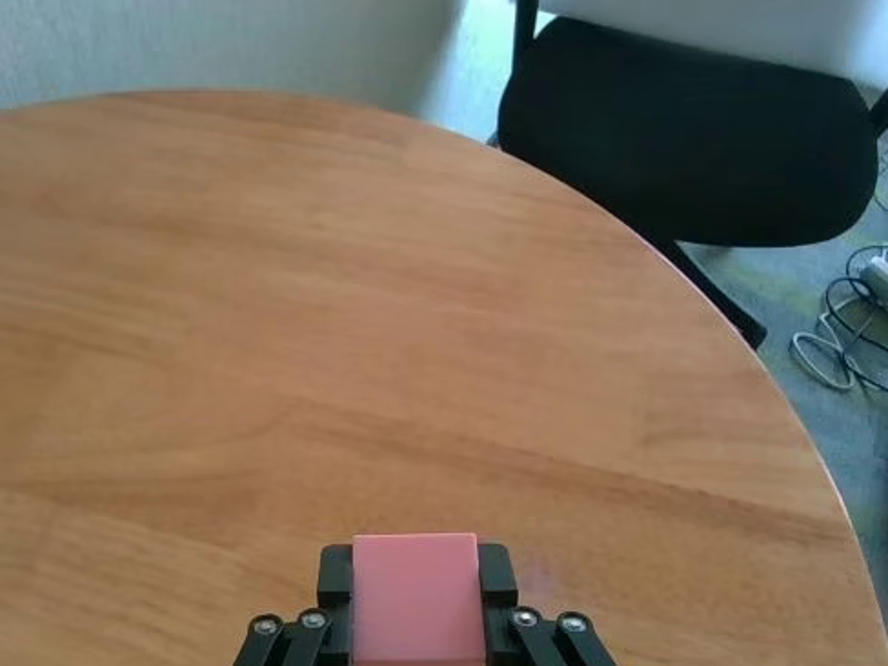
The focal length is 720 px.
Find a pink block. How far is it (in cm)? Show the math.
Location: (417, 581)
Edges: (353, 612), (481, 612)
Size in pixels = 481 − 353 = 128 px
Actual size ≈ 2.9 cm
Depth = focal length × actual size / size in pixels = 720 × 2.9 / 128 = 16.3 cm
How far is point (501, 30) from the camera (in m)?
1.303
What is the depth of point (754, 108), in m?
1.050
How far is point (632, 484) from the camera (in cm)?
29.7
